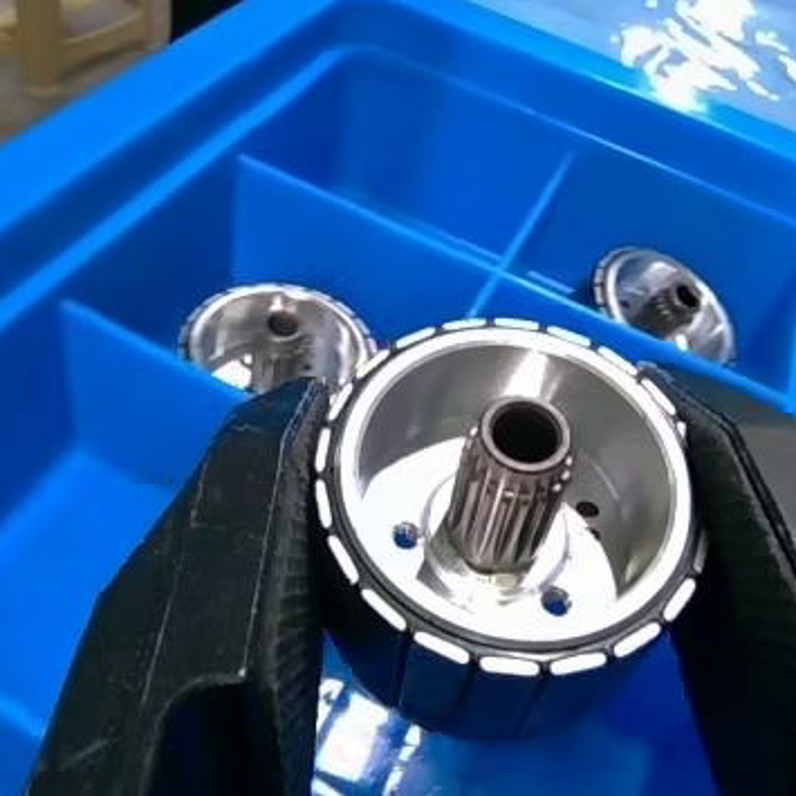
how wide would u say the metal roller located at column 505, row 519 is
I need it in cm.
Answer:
Approx. 3.3cm.
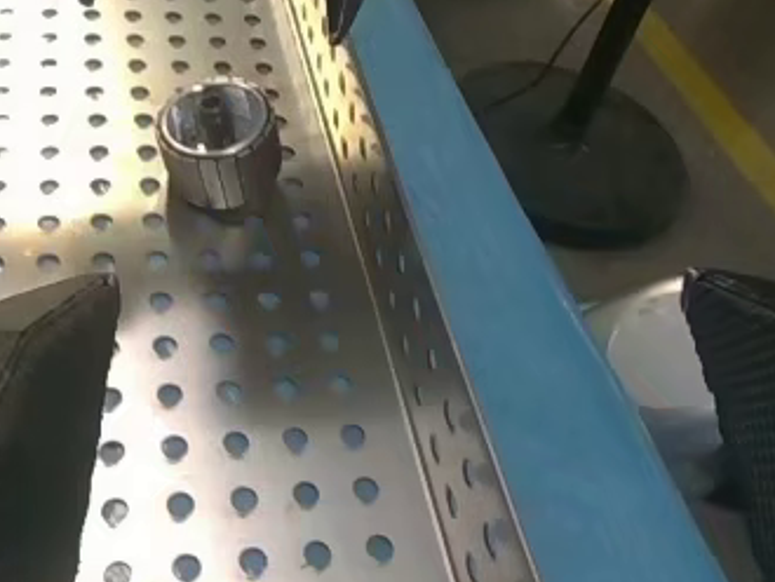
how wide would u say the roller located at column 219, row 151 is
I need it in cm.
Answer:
Approx. 3.3cm.
